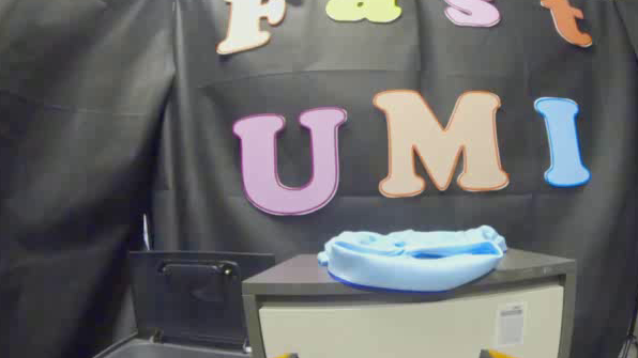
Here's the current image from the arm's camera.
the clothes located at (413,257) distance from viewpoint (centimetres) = 36.8
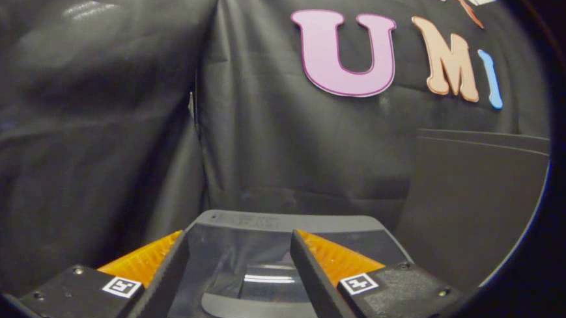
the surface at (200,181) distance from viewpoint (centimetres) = 45.0
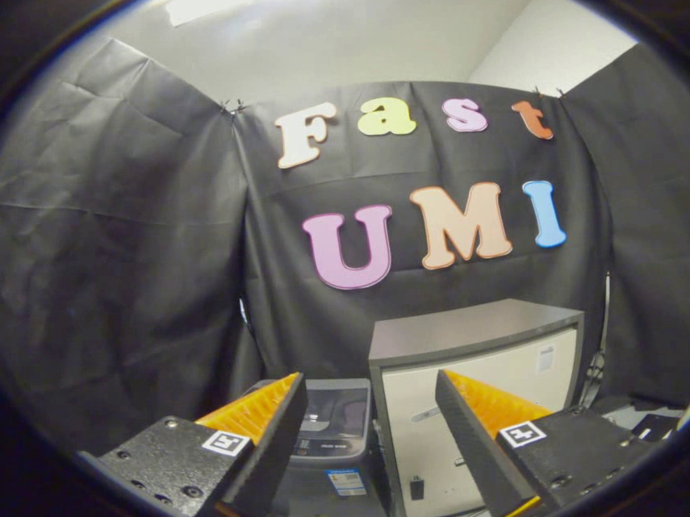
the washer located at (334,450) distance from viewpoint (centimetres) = 33.8
